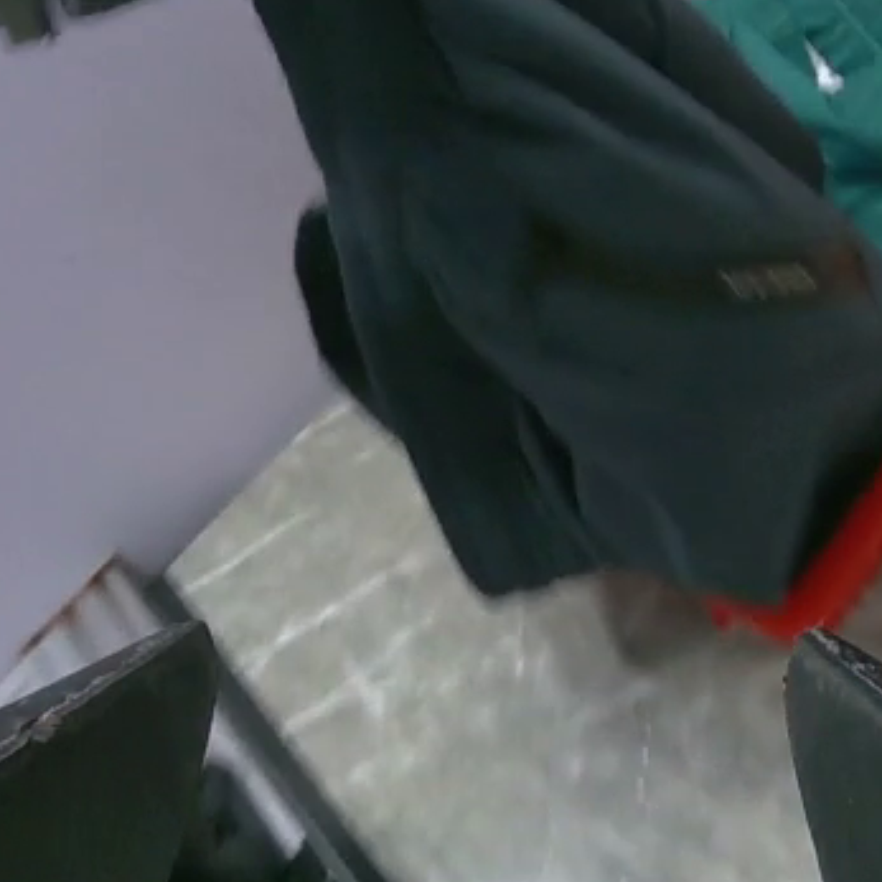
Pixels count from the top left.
Where the black garment located at (x=596, y=293) is the reference, is the red bin located at (x=850, y=557) right or left of it in the photo?

right

On screen, must the black garment located at (x=596, y=293) move down or up to reach the red bin located at (x=850, y=557)?

down

